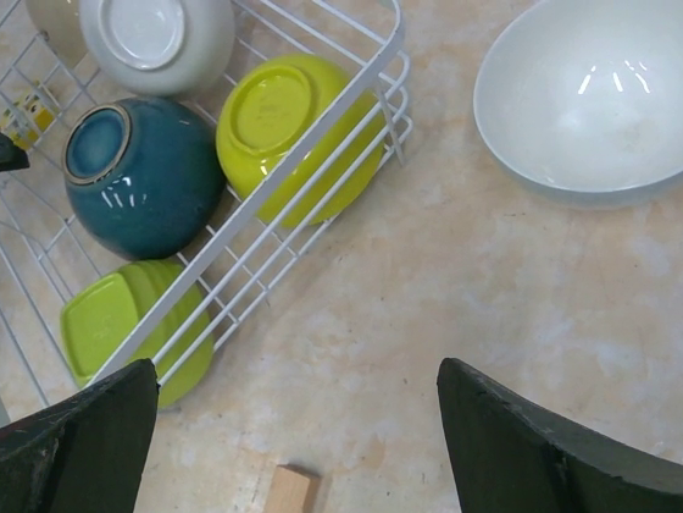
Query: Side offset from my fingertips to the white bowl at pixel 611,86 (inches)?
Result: 6.6 in right.
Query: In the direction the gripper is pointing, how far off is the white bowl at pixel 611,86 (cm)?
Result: Estimated 19.0 cm.
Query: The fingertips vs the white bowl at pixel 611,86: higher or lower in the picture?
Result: In the picture, the fingertips appear lower than the white bowl at pixel 611,86.
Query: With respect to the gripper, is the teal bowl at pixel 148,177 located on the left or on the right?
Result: Left, no doubt.
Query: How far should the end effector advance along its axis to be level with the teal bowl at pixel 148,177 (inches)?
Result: 7.8 in in the pointing direction.
